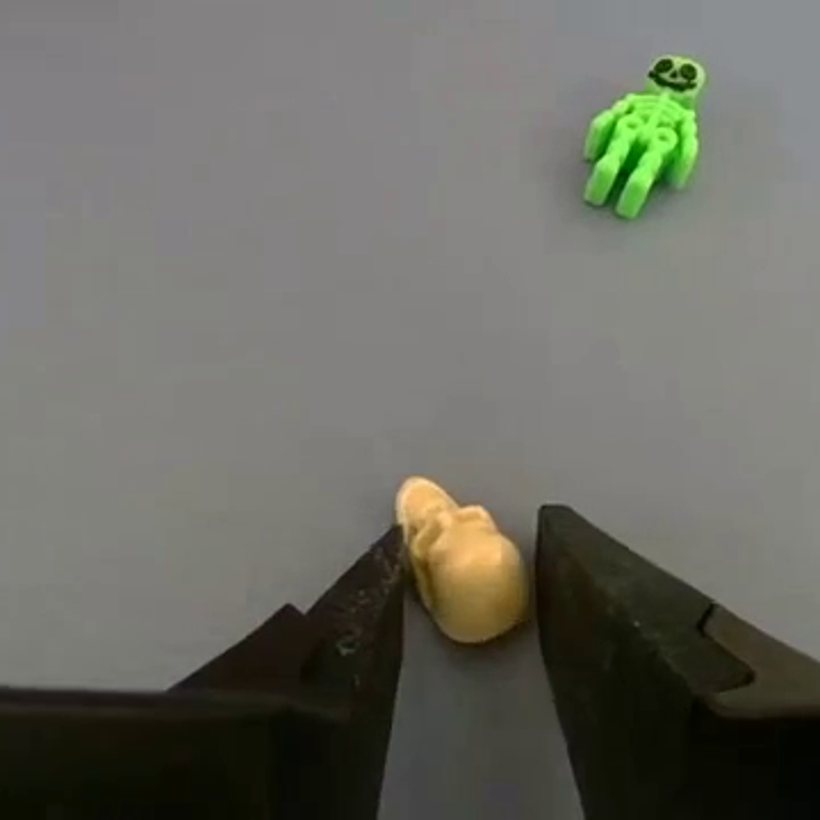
Which way the green skeleton trinket at pixel [645, 137] moves to reach the cream skull-shaped trinket at pixel [463, 572], left or right in the image: left.
In image terms, the vertical direction the green skeleton trinket at pixel [645, 137] must move to reach the cream skull-shaped trinket at pixel [463, 572] is down.
